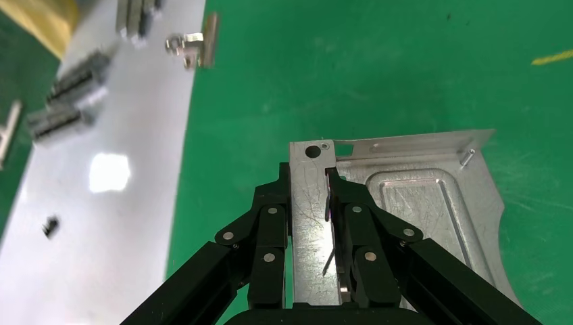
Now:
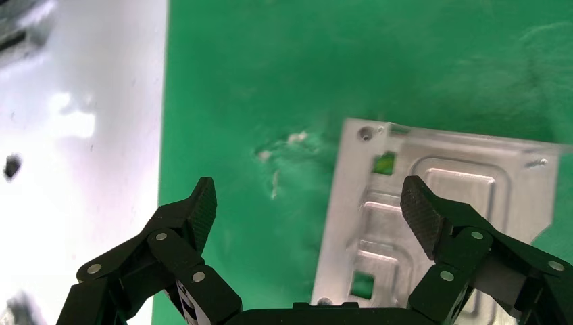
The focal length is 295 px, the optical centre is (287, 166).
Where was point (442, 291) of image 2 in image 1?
on the gripper
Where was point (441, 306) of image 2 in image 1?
on the gripper
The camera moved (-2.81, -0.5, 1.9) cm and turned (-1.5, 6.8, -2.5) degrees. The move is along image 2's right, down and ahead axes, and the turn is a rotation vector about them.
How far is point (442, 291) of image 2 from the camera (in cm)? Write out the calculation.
In image 1: it moves with the camera, so can't triangulate
Depth by eye ≈ 7.9 cm
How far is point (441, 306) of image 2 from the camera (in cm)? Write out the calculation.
In image 1: it moves with the camera, so can't triangulate
Depth by eye ≈ 7.5 cm
